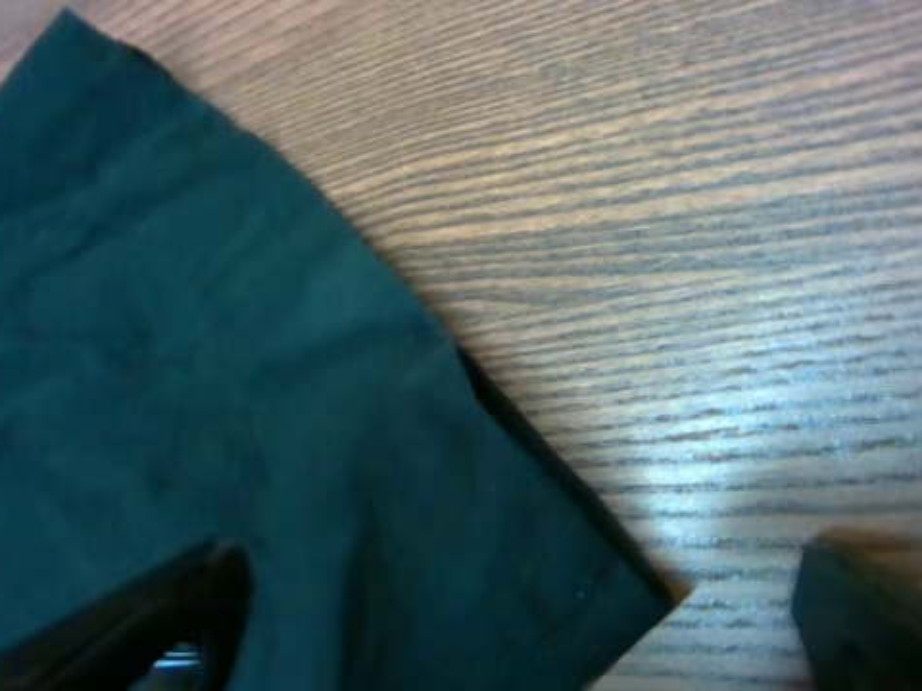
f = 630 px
you're the gripper. is the black fabric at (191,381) less than 26 cm from your fingertips? -> yes
